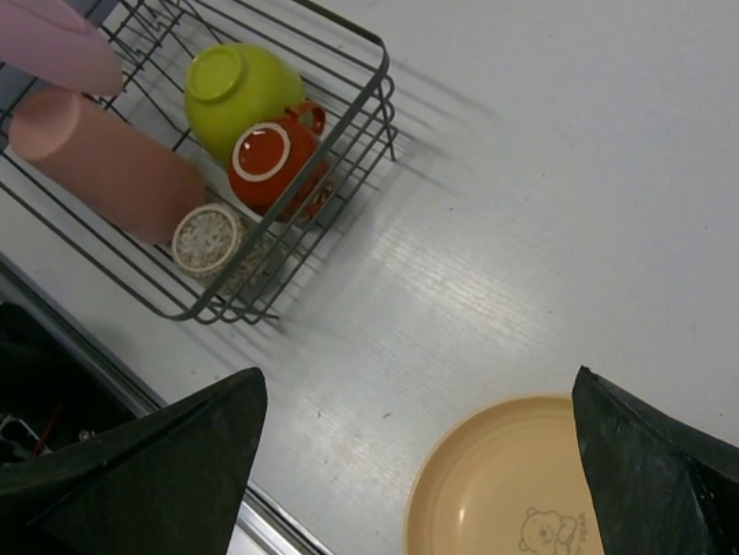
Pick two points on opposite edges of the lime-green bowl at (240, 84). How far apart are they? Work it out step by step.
True size ≈ 9.4 cm
Edges: (192, 127), (276, 56)
Size in the image = √((276 - 192)² + (127 - 56)²) = 110 px
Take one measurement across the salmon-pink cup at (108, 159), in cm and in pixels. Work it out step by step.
True size ≈ 6.9 cm
Edges: (82, 200), (130, 125)
Size in the image = √((130 - 82)² + (200 - 125)²) = 89 px
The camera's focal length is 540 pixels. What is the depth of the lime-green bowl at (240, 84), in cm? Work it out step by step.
Distance from the camera = focal length · true size / size in the image = 540 · 9.4 / 110 = 46.1 cm
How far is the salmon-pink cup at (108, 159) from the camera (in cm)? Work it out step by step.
Distance from the camera = focal length · true size / size in the image = 540 · 6.9 / 89 = 41.9 cm
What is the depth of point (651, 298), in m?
0.41
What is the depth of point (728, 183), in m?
0.41
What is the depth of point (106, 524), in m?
0.08
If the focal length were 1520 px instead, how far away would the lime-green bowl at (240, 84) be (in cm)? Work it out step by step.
Distance from the camera = focal length · true size / size in the image = 1520 · 9.4 / 110 = 129.9 cm
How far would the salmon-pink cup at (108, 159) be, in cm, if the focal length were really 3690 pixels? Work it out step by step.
Distance from the camera = focal length · true size / size in the image = 3690 · 6.9 / 89 = 286.1 cm
